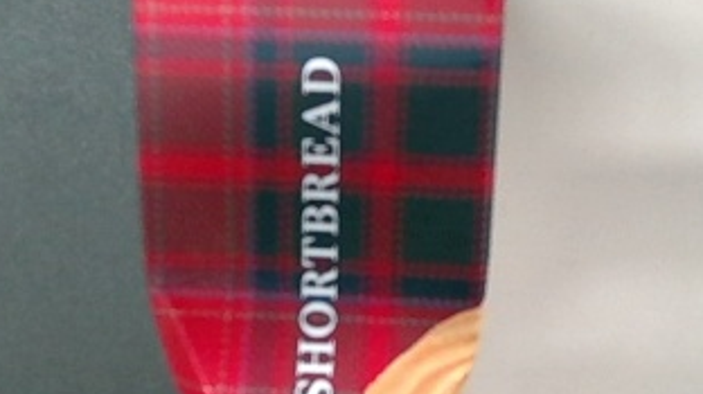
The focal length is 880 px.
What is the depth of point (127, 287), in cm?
24.8
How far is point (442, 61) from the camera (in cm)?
9.0
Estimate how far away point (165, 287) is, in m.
0.095
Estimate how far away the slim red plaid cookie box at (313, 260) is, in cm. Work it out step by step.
True span ≈ 3.6 cm
Opposite edges: (147, 260), (485, 260)
Apparent span = 485 - 147 = 338 px
Depth = focal length × true span / apparent span = 880 × 3.6 / 338 = 9.4 cm
